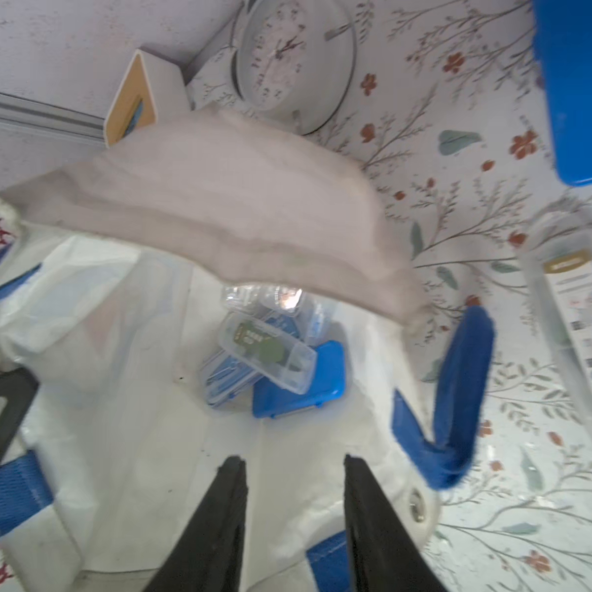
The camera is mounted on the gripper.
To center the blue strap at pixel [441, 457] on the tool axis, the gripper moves 6cm to the right and 4cm down.
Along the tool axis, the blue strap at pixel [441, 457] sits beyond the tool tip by 4cm.
